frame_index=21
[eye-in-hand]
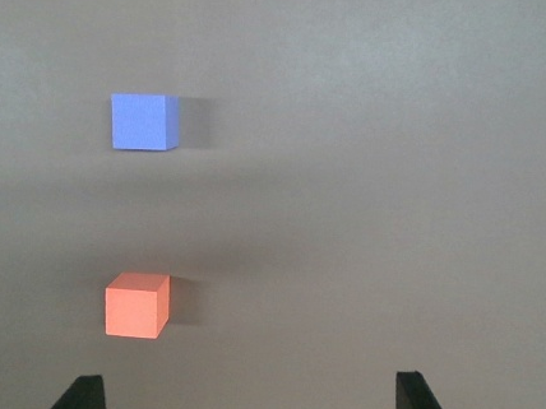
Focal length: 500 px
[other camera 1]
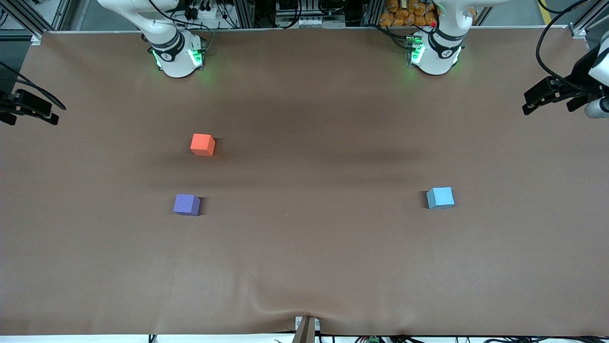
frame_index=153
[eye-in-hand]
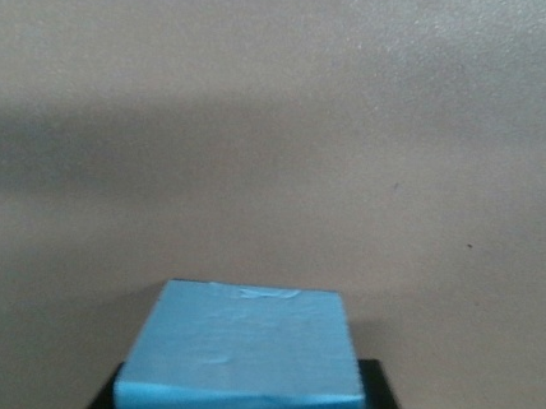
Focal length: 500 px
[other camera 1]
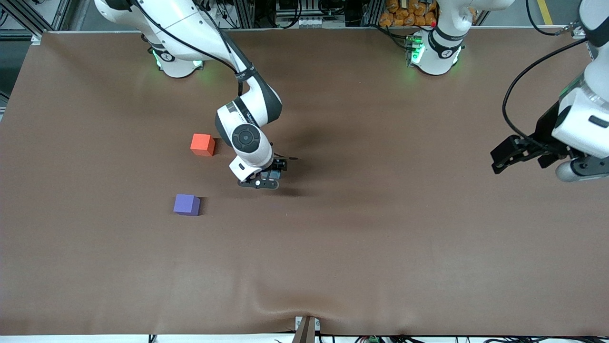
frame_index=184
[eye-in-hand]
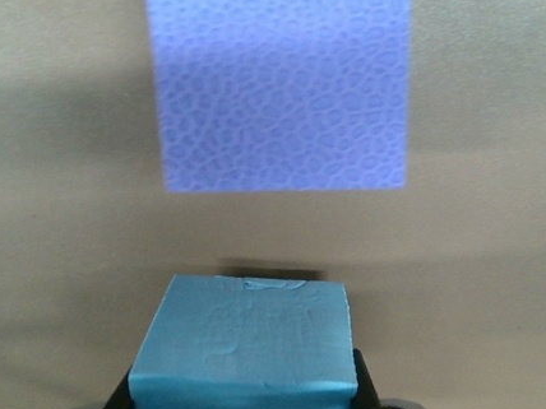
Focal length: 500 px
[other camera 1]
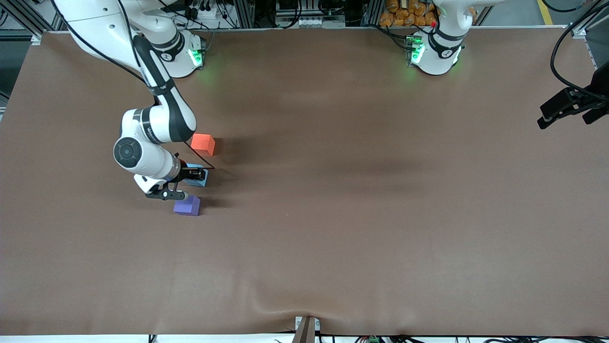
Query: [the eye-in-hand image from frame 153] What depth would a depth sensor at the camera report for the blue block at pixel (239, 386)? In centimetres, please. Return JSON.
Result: {"value_cm": 12.0}
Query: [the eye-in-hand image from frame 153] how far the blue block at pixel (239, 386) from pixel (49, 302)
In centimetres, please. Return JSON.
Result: {"value_cm": 9.2}
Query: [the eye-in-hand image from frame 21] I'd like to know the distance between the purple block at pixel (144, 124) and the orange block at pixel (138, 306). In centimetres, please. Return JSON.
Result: {"value_cm": 21.4}
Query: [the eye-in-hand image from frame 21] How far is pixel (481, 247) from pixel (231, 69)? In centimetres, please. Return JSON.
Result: {"value_cm": 37.7}
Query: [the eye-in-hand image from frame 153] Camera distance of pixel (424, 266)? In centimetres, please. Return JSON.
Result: {"value_cm": 17.0}
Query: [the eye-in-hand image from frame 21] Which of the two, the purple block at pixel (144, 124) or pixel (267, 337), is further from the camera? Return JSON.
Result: {"value": "pixel (267, 337)"}
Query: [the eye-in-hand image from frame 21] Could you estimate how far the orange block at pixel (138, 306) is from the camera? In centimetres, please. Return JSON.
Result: {"value_cm": 58.6}
